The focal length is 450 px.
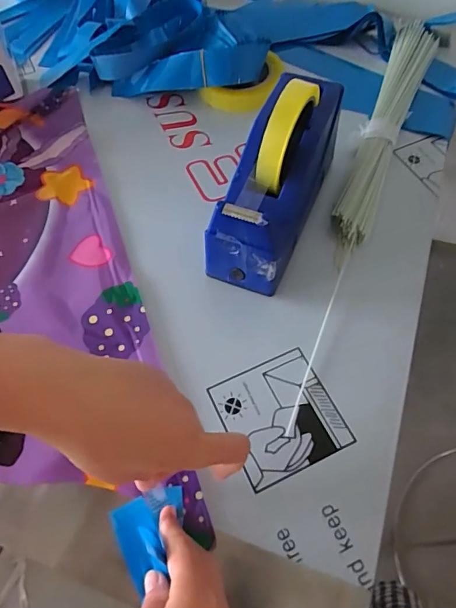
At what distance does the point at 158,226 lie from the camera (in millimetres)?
487

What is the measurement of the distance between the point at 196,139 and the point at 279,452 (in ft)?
1.24

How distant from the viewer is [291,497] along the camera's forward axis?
1.112 ft

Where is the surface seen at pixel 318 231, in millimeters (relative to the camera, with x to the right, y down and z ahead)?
(98, -79, 489)

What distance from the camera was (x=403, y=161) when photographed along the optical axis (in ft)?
1.72

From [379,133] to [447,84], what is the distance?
0.16 metres

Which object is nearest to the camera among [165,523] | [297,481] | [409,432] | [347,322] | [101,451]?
[101,451]

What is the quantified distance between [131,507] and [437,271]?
90.6cm

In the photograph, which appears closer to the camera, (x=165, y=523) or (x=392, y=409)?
(x=165, y=523)

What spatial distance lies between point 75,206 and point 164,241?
10.9 cm

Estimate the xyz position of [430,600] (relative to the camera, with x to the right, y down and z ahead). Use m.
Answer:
(0.327, 0.479, 0.725)

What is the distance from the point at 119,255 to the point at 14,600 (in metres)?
0.61

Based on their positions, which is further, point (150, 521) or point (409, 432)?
point (409, 432)

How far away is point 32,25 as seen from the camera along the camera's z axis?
2.208 feet

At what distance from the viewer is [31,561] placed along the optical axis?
72.6cm

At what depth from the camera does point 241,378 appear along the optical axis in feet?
1.27

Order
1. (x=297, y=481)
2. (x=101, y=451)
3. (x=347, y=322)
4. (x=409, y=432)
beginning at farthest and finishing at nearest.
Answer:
(x=409, y=432) → (x=347, y=322) → (x=297, y=481) → (x=101, y=451)

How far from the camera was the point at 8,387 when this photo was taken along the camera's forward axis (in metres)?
0.22

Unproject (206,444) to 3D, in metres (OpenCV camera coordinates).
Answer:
(-0.013, 0.087, 0.278)

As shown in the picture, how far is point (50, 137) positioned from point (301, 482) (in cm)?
47.8

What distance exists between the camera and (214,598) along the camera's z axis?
0.819ft

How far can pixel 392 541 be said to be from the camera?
752 mm
